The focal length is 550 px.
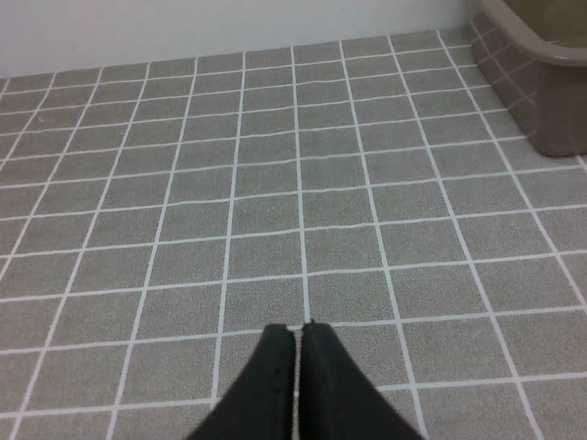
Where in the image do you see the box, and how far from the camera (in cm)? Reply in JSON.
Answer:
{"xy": [583, 115], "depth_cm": 36.6}

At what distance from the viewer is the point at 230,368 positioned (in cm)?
28.0

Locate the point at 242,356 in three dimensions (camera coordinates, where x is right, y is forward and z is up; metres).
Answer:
(-0.026, 0.284, -0.071)

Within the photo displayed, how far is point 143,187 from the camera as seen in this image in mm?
399

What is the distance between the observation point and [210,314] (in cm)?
30.6

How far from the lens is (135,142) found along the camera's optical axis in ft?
1.468

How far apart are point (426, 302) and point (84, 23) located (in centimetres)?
42.8

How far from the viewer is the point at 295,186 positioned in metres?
0.392

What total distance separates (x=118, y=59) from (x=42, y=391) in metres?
0.385

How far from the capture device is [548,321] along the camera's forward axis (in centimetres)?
29.1

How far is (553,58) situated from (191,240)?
0.241 meters

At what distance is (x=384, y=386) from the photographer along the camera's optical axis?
0.267 metres

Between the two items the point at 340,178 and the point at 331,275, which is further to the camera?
the point at 340,178

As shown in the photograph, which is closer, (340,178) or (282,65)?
(340,178)

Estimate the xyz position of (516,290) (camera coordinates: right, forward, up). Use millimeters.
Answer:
(124, 308, -39)

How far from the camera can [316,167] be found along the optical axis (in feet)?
1.335

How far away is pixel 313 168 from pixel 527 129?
0.515 ft
